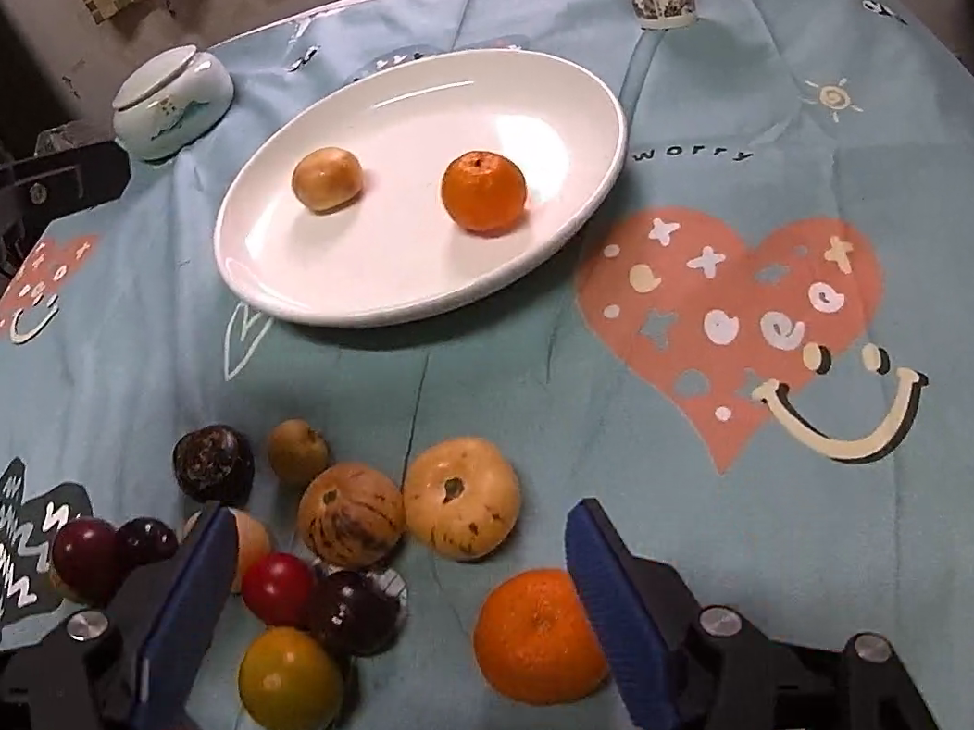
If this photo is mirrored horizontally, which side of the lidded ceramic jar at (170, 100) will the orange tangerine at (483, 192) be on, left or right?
Left.
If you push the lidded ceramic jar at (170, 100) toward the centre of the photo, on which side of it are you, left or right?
Left.
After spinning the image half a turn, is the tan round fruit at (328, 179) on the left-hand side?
No.
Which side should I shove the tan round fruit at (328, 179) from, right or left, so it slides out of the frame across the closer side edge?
Right.
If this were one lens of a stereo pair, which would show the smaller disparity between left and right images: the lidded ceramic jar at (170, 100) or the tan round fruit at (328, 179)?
The lidded ceramic jar.
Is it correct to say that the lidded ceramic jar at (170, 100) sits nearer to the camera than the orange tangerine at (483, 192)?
No.
